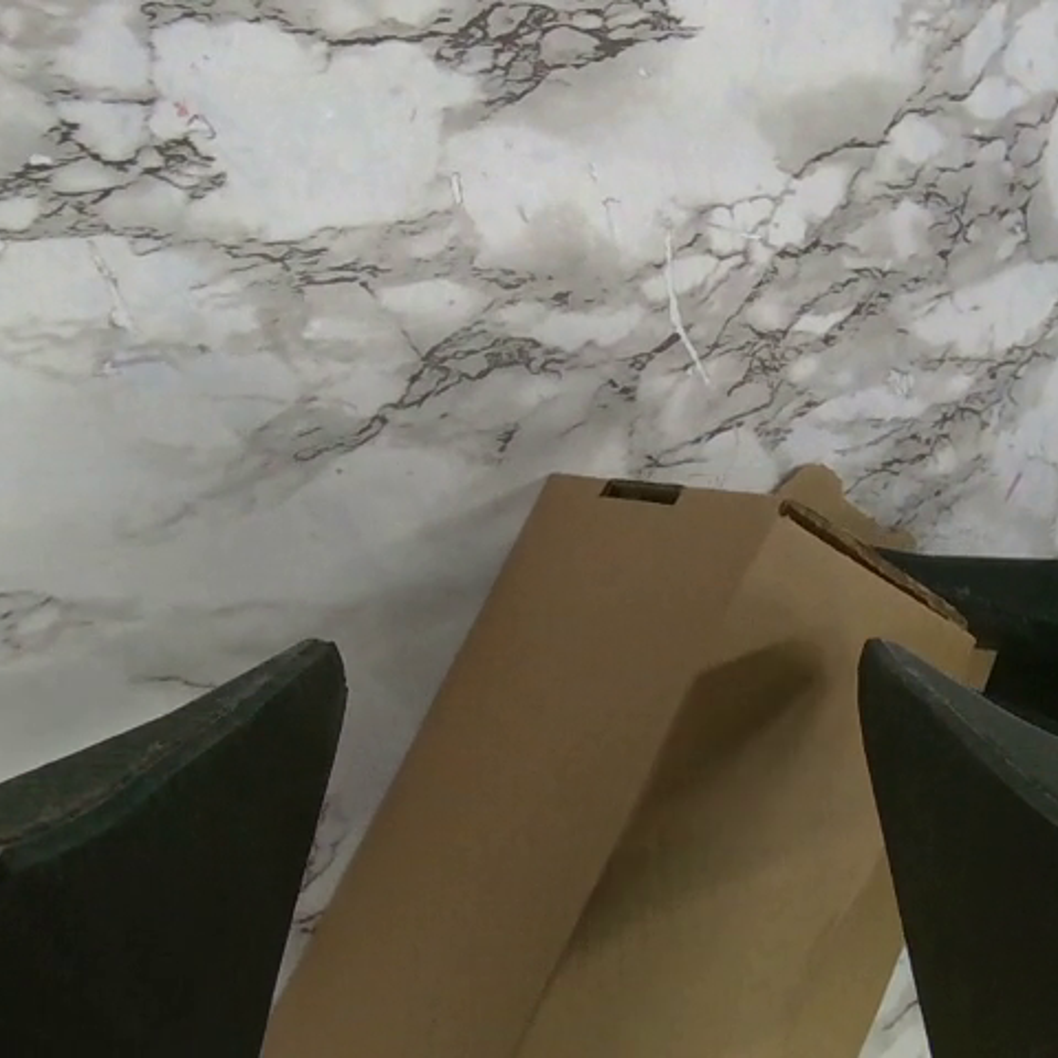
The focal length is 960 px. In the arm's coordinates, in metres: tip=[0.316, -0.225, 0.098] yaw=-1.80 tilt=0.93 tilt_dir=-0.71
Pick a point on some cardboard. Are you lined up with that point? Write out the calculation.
Cardboard: at (618, 891)
Spot straight below the gripper: (418, 598)
Offset right in the image ≈ -0.001 m
Offset up in the image ≈ -0.034 m
Image right, in the arm's axes = (cos(yaw), sin(yaw)) = (cos(-1.80), sin(-1.80)) = (-0.227, -0.974)
Image up, in the arm's axes = (-sin(yaw), cos(yaw)) = (0.974, -0.227)
Move = offset right * image right + offset up * image up = -0.001 * (-0.227, -0.974) + (-0.034) * (0.974, -0.227) = (-0.033, 0.009) m
Target = tip + move = (0.316, -0.225) + (-0.033, 0.009) = (0.283, -0.216) m
Length of the move = sqrt((-0.033)^2 + 0.009^2) = 0.034 m
Lined up (within 0.02 m)? 0.034 >= 0.02, so no
